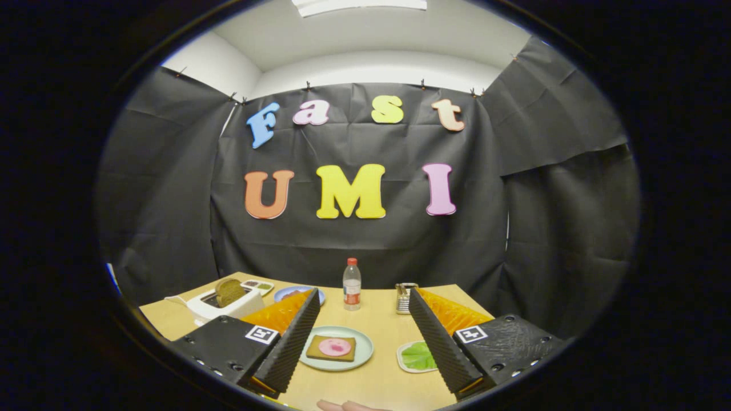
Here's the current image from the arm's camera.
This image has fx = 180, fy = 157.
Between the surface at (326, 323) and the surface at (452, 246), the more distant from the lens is the surface at (452, 246).
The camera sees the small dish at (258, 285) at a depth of 63.6cm.
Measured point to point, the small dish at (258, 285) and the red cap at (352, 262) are 48.6cm apart.
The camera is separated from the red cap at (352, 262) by 57.0cm.
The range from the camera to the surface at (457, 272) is 89.1cm.
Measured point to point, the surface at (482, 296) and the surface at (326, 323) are 92.8cm apart.
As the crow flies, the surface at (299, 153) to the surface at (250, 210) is 46.6cm.
